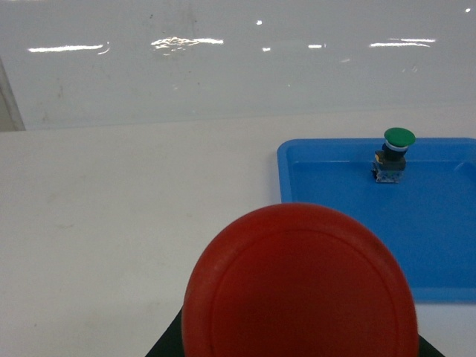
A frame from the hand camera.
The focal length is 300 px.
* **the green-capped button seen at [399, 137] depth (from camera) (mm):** 393
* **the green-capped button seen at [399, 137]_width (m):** 0.038
